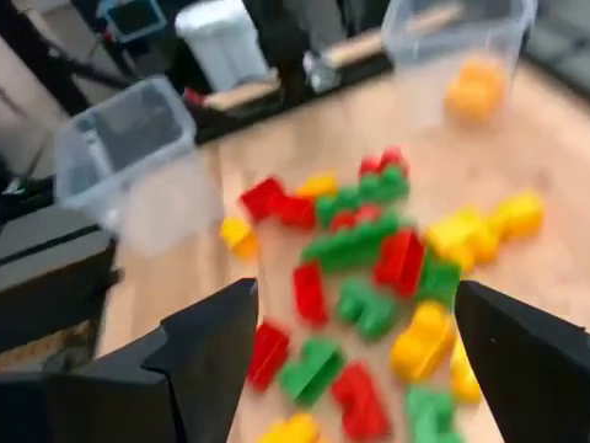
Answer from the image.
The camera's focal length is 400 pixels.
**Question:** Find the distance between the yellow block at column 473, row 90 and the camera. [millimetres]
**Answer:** 533 millimetres.

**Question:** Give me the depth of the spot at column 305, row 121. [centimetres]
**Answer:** 72.2 centimetres.

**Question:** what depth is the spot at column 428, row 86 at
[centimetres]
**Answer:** 54.6 centimetres.

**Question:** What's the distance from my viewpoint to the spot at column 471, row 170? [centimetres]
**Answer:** 51.2 centimetres.

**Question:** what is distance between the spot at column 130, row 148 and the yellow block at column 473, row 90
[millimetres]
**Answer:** 566 millimetres.

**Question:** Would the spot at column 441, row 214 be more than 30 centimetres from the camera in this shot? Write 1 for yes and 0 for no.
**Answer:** 1

